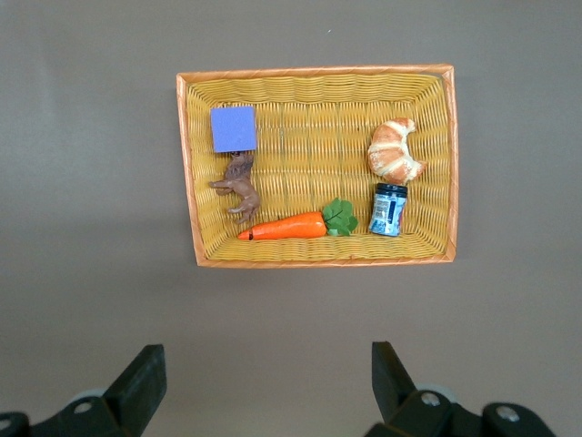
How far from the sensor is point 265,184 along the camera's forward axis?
56.4cm

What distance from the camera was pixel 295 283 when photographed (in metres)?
0.58

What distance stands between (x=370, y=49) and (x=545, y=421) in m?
0.69

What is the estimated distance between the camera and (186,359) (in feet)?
1.97

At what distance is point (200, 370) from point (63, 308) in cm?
25.9

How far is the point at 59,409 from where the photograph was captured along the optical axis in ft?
2.02

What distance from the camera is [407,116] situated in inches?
21.43

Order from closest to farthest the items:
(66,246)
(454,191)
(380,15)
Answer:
(454,191) < (380,15) < (66,246)

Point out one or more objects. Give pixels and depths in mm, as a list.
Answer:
- yellow basket (317, 259): 517 mm

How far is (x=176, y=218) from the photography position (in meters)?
0.58

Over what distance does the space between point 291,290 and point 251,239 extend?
0.357ft

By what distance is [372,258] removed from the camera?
515 millimetres

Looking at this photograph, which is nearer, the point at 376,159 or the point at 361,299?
the point at 376,159

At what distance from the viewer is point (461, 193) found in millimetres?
560

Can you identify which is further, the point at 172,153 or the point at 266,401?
the point at 266,401

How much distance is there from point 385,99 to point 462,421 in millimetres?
508

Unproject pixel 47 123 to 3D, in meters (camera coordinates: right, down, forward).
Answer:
(-0.399, -0.157, 0.566)

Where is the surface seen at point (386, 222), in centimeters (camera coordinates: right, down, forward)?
(14.2, 0.4, 53.3)
